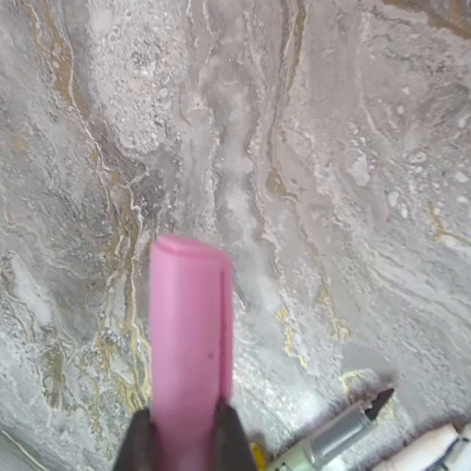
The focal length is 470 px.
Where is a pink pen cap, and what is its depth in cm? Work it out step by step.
Location: (191, 331)
Endpoints: (151, 388), (232, 389)
Span in the image = sqrt((232 - 151)^2 + (389 - 388)^2) = 81 px
True span: about 1.5 cm
Distance from the camera = focal length * true span / span in the image = 470 * 1.5 / 81 = 8.7 cm
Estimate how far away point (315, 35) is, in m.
0.190
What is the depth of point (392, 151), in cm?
18.1
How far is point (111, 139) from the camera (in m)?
0.228
